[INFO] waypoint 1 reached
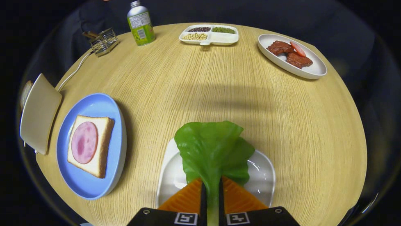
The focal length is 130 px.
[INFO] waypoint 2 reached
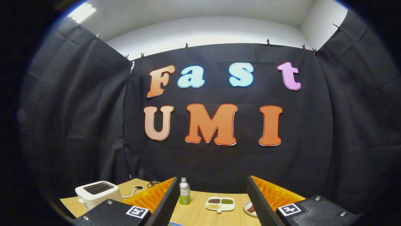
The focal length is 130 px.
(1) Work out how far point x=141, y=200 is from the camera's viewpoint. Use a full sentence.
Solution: From where the picture was taken, point x=141, y=200 is about 8 centimeters away.
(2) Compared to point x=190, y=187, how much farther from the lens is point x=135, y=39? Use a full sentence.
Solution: The additional distance from the camera to point x=135, y=39, beyond point x=190, y=187, is 76 centimeters.
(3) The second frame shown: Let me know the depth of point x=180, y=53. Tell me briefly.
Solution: The distance from the camera to point x=180, y=53 is 122 centimeters.
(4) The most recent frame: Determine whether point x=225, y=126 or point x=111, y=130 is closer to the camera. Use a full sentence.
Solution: The nearer to the camera, of point x=225, y=126 and point x=111, y=130, is point x=225, y=126.
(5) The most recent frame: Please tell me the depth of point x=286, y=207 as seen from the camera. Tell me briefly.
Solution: Looking through the camera, point x=286, y=207 is about 5 centimeters away.
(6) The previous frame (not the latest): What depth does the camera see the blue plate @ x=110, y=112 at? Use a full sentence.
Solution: Judging by eye, the blue plate @ x=110, y=112 is 19 centimeters from the camera.
